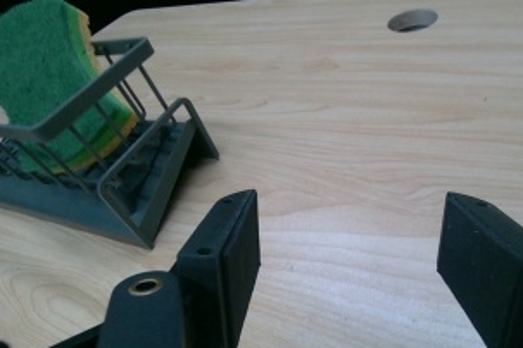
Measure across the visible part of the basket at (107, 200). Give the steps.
Physical size ≈ 13.7 cm
Opposite edges: (57, 221), (109, 42)
Size in pixels = √((109 - 57)² + (221 - 42)²) = 186 px
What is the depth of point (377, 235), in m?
0.220
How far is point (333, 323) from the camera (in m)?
0.191
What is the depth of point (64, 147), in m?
0.231
